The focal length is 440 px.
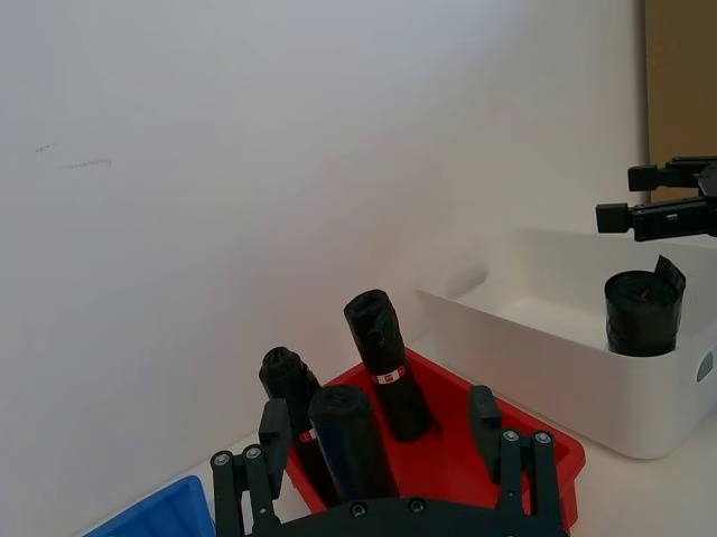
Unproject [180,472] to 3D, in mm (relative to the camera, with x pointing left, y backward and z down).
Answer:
(208, -507, 243)

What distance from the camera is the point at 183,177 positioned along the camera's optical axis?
451 millimetres

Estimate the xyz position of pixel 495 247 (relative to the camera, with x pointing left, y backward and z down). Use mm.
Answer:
(-186, -608, -20)

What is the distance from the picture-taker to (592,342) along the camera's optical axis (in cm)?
51.4

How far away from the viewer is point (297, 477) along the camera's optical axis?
0.363 metres

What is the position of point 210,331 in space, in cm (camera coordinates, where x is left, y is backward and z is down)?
(16.8, -49.2, 7.7)

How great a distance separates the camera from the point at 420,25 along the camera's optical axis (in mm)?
551

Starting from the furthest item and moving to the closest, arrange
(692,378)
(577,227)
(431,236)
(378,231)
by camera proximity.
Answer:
(577,227), (431,236), (378,231), (692,378)

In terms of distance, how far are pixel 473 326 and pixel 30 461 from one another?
458 mm

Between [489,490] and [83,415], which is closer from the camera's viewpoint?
[489,490]

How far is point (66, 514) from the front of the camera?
45.4 centimetres

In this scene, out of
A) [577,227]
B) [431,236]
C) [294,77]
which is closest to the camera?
[294,77]

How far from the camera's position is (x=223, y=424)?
1.709 ft

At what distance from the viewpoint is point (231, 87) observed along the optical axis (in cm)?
45.9

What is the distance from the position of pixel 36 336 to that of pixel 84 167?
166mm

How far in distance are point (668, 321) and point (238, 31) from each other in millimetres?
469

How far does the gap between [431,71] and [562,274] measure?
31.3 cm

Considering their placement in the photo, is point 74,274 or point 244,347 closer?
point 74,274

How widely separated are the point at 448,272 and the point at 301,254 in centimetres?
19.2

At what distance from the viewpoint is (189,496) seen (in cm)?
38.7

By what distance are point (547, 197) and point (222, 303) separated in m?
0.532

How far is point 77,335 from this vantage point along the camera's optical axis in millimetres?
429

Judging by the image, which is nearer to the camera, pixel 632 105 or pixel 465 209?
pixel 465 209
